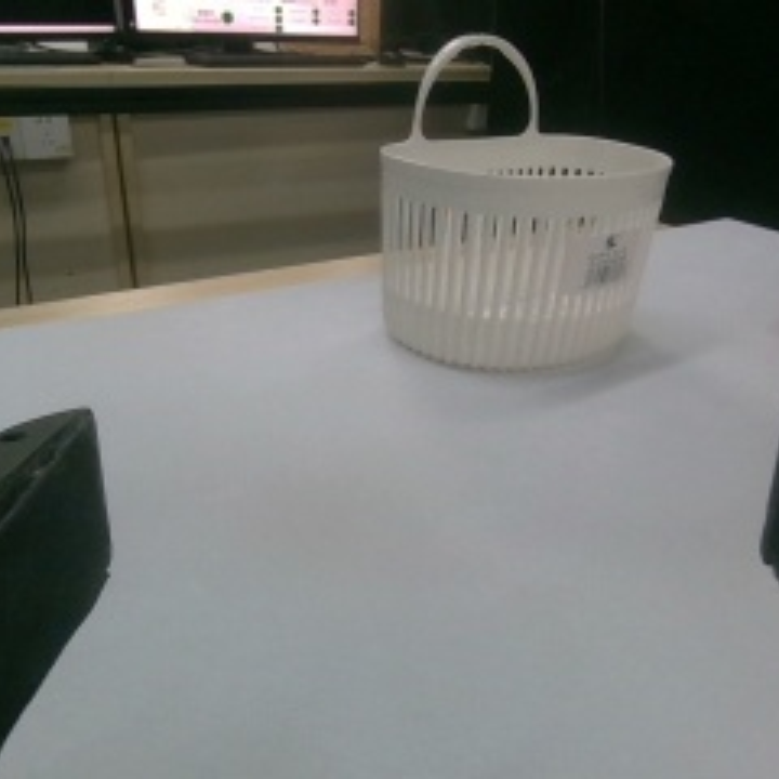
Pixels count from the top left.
the basket at (524, 212) z-depth: 0.319 metres
estimated width of the basket at (524, 212): 0.138 metres
range the basket at (524, 212) to the handle at (452, 50): 0.119 metres
depth reading for the handle at (452, 50): 0.376 metres
